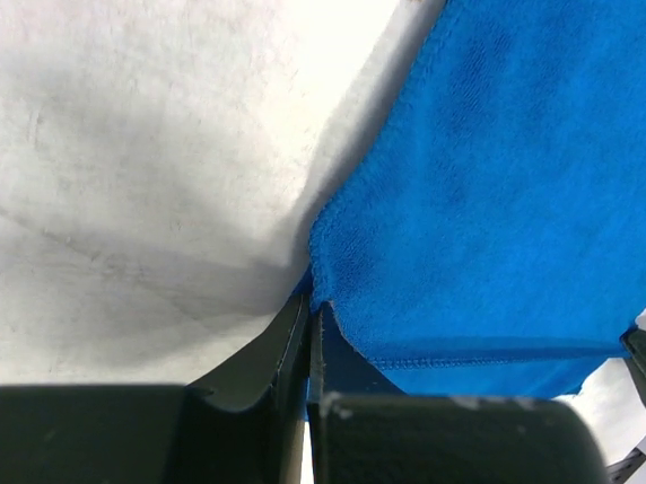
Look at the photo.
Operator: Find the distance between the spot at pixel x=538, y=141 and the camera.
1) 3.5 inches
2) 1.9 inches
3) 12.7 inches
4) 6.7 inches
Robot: 4
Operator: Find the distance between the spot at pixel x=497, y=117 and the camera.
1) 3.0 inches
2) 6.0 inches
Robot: 2
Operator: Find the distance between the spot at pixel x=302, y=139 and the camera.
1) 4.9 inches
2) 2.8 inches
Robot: 1
